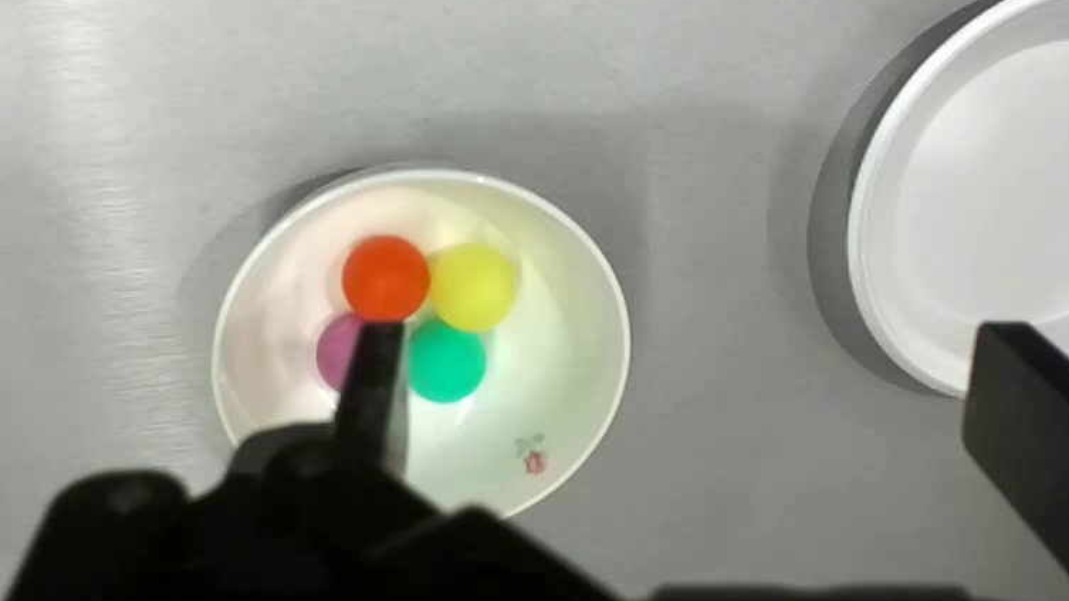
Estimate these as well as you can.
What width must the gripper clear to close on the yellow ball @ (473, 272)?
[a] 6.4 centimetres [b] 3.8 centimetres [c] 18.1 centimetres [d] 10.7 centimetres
b
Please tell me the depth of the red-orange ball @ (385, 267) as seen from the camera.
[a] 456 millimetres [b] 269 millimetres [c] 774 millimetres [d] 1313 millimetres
a
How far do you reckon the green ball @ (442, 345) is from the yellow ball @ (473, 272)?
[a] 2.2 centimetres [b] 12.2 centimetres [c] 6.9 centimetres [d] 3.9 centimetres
d
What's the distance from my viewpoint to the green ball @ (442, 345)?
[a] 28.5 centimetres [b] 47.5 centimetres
b
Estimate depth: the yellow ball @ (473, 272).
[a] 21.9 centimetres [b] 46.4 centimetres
b
